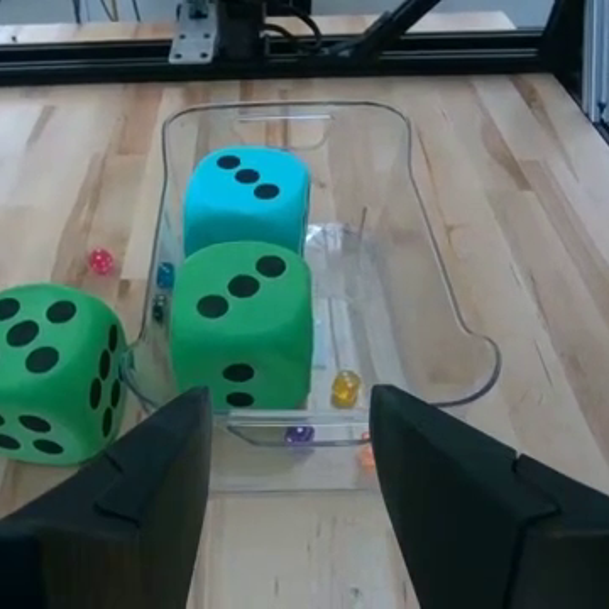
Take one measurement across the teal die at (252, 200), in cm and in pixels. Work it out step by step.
Actual size: about 8.1 cm
Opposite edges: (185, 200), (308, 200)
Apparent size = 308 - 185 = 123 px
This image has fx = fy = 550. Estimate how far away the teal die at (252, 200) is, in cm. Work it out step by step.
Distance = focal length * actual size / apparent size = 550 * 8.1 / 123 = 36.2 cm
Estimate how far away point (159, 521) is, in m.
0.065
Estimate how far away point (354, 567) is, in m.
0.283
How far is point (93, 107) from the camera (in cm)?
60.7
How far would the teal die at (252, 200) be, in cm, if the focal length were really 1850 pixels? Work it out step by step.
Distance = focal length * actual size / apparent size = 1850 * 8.1 / 123 = 121.8 cm
